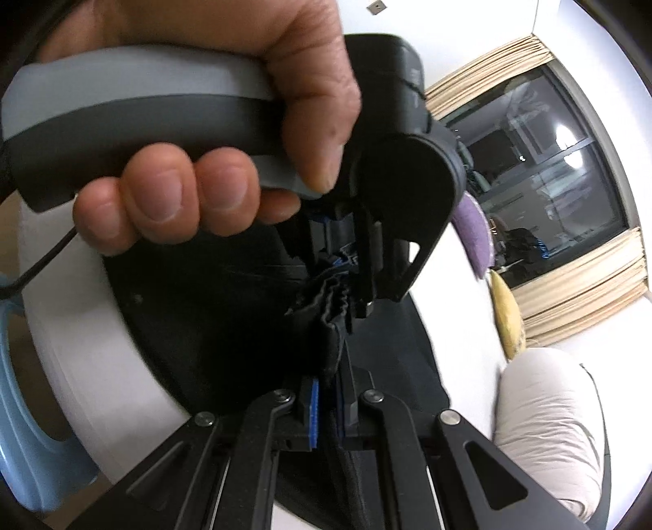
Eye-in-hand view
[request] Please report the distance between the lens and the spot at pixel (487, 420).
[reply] It's about 461 mm away.
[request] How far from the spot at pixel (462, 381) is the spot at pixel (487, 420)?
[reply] Looks like 225 mm.
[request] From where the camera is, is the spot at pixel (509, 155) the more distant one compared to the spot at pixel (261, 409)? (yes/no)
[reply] Yes
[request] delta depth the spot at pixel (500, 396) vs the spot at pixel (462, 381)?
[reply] Around 187 mm, I think.
